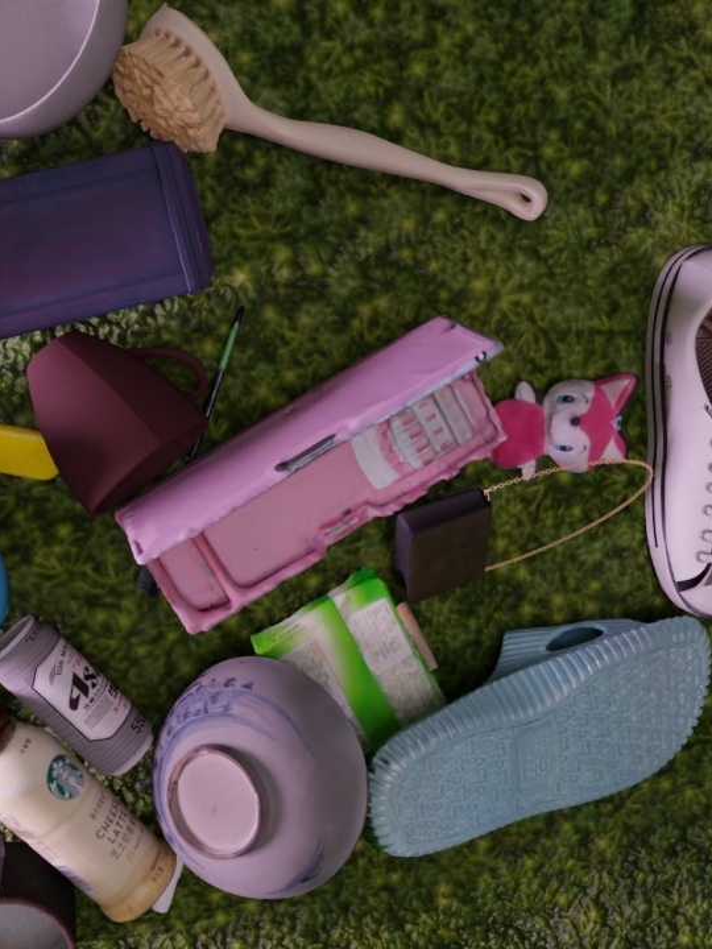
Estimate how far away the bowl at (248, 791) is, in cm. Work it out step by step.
Opposite edges: (257, 656), (257, 898)
True span parallel to the image plane ≈ 14.4 cm
Span in the image = 898 - 656 = 242 px
Focal length ≈ 1210 px
Distance from the camera = focal length · true span / span in the image = 1210 · 14.4 / 242 = 72.0 cm
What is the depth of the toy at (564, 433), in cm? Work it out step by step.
Opposite edges: (491, 454), (625, 443)
True span parallel to the image plane ≈ 8.5 cm
Span in the image = √((625 - 491)² + (454 - 443)²) = 134 px
Distance from the camera = focal length · true span / span in the image = 1210 · 8.5 / 134 = 76.8 cm
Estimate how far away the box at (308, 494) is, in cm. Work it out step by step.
Opposite edges: (145, 568), (501, 345)
True span parallel to the image plane ≈ 24.0 cm
Span in the image = √((501 - 145)² + (568 - 345)²) = 420 px
Distance from the camera = focal length · true span / span in the image = 1210 · 24.0 / 420 = 69.1 cm
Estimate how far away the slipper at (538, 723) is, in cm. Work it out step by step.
Opposite edges: (369, 775), (710, 666)
True span parallel to the image plane ≈ 23.2 cm
Span in the image = √((710 - 369)² + (775 - 666)²) = 358 px
Distance from the camera = focal length · true span / span in the image = 1210 · 23.2 / 358 = 78.4 cm
